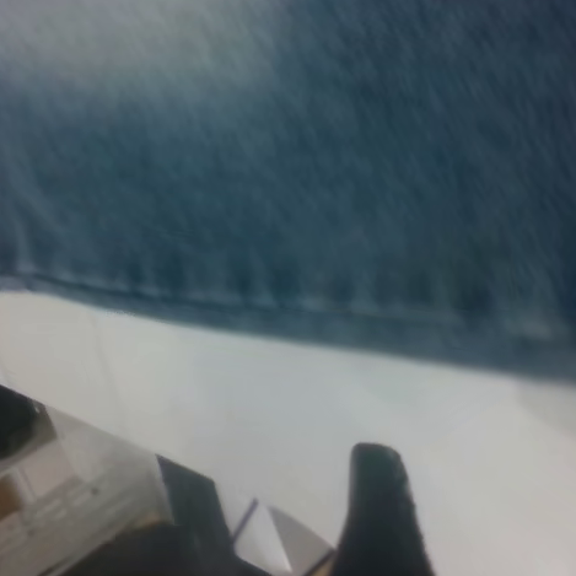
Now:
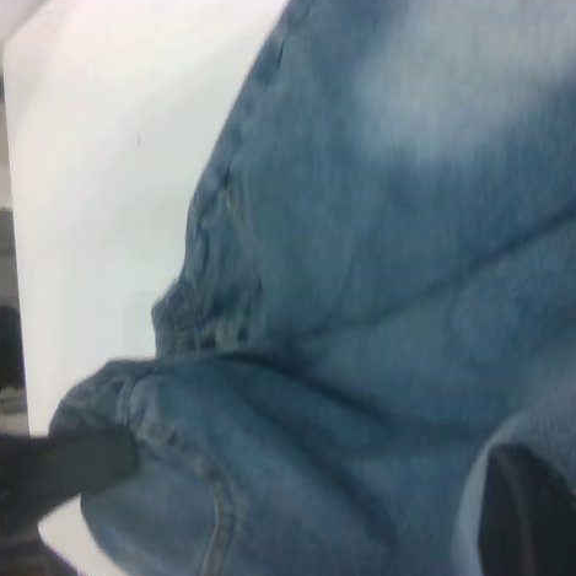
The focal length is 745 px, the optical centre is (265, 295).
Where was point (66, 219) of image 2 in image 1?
out of view
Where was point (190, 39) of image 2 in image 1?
out of view
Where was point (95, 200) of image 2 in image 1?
out of view
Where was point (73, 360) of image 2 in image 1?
out of view
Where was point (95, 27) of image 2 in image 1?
out of view
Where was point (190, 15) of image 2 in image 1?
out of view
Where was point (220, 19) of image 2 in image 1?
out of view
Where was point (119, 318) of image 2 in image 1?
out of view
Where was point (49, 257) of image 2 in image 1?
out of view
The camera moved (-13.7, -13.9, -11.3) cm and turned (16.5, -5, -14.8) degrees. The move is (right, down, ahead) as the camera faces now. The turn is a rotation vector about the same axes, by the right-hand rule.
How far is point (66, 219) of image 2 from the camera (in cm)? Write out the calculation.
Match in image 1: out of view, so can't triangulate
Depth by eye ≈ 78.7 cm
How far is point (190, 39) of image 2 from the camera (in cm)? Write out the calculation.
Match in image 1: out of view, so can't triangulate
Depth by eye ≈ 55.8 cm
